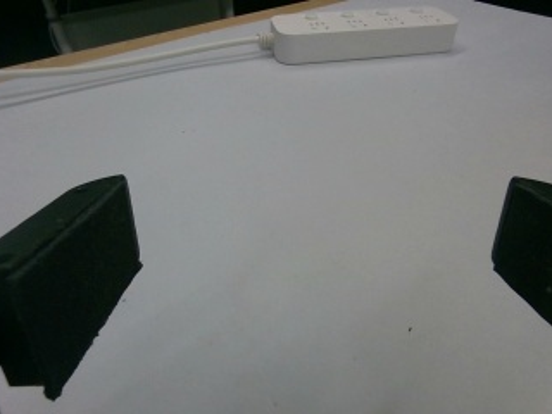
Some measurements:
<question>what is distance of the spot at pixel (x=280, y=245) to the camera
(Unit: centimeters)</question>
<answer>21.1cm</answer>
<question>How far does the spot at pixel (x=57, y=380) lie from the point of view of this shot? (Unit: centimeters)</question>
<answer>6.5cm</answer>
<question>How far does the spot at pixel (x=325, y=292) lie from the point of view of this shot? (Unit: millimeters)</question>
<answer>187mm</answer>
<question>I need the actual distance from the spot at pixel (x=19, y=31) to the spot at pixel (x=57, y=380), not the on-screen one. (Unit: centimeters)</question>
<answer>171.0cm</answer>
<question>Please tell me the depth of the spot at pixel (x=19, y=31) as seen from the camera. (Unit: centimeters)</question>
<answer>137.1cm</answer>
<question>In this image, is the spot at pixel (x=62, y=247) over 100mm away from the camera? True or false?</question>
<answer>False</answer>
